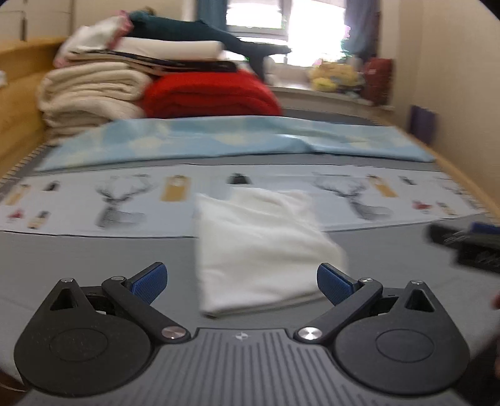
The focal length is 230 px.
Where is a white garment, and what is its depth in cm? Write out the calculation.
Location: (259, 246)
Edges: (195, 256), (326, 235)
Apparent size = sqrt((326 - 195)^2 + (256 - 235)^2) = 133 px
True size ≈ 22.5 cm
Depth = focal length * true size / apparent size = 230 * 22.5 / 133 = 38.9 cm
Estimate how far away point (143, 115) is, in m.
0.84
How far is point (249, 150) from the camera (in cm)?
75.5
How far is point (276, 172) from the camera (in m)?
0.67
